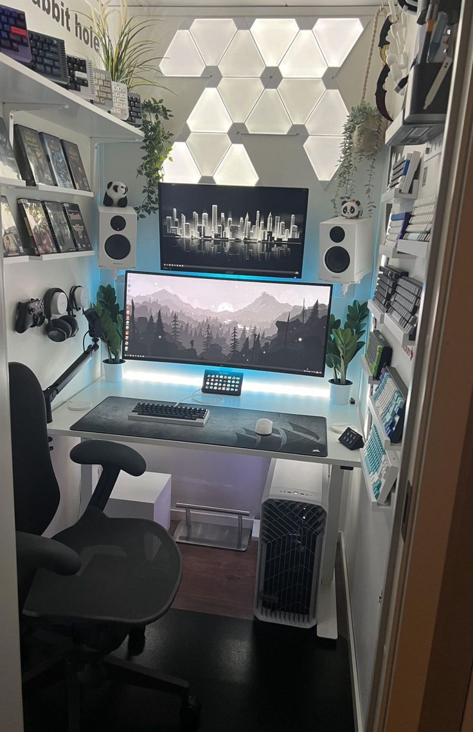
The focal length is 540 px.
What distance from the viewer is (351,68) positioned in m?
2.35

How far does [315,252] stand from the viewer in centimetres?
255

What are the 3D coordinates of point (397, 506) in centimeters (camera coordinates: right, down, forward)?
(32, 27, 105)

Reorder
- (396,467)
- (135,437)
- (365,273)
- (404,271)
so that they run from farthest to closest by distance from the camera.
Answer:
(365,273), (135,437), (404,271), (396,467)

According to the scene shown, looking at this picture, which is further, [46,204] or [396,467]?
[46,204]

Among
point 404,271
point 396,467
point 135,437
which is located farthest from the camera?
point 135,437

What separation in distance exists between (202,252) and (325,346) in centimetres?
73

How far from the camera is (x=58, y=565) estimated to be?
1274 mm

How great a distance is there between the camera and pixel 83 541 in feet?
5.46

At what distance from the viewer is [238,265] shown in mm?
2520

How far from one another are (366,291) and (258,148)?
2.75ft

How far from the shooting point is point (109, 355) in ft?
8.79

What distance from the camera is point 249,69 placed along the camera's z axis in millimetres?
2410

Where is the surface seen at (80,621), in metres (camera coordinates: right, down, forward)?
(-0.40, 0.65, 1.37)

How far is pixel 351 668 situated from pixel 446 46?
6.20 feet

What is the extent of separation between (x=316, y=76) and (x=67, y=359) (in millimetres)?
1692

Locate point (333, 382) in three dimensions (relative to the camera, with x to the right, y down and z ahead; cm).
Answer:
(46, 8, 252)

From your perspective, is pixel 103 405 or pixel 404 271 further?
pixel 103 405

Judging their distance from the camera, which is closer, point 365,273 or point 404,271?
point 404,271

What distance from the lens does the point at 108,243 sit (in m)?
2.46

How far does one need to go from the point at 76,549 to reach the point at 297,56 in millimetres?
2205

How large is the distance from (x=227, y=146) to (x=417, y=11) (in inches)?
49.8

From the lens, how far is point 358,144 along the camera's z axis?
2.25 meters
